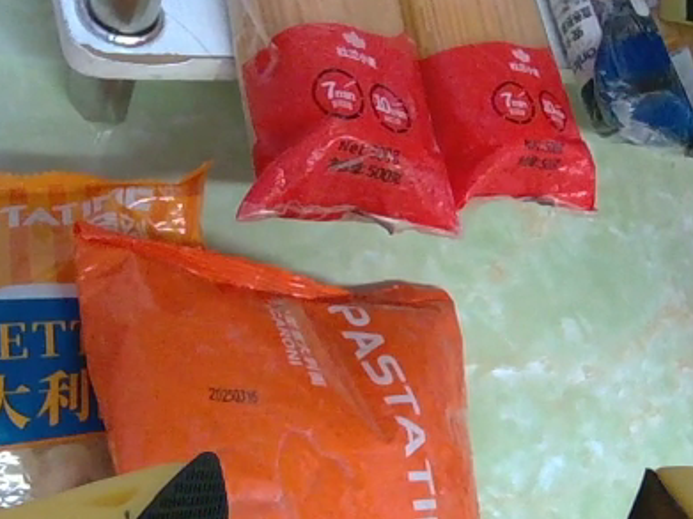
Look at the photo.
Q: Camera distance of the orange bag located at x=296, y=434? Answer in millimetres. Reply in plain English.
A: The orange bag located at x=296, y=434 is at a depth of 225 millimeters.
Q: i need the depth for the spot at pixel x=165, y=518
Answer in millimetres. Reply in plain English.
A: The camera sees the spot at pixel x=165, y=518 at a depth of 79 millimeters.
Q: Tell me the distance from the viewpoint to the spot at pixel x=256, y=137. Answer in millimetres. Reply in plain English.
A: The image puts the spot at pixel x=256, y=137 at a depth of 262 millimeters.
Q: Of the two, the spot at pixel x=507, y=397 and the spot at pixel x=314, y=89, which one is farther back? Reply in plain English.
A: Of the spot at pixel x=507, y=397 and the spot at pixel x=314, y=89, the one with the larger depth is the spot at pixel x=507, y=397.
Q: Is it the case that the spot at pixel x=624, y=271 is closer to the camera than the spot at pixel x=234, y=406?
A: no
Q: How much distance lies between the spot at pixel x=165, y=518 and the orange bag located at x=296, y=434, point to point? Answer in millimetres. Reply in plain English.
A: The segment joining the spot at pixel x=165, y=518 and the orange bag located at x=296, y=434 has a length of 148 millimeters.
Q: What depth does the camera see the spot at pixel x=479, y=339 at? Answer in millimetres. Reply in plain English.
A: The distance between the lens and the spot at pixel x=479, y=339 is 362 millimeters.
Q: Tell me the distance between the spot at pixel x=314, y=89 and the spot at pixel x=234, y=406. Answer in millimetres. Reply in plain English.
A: The vector from the spot at pixel x=314, y=89 to the spot at pixel x=234, y=406 has a length of 111 millimeters.
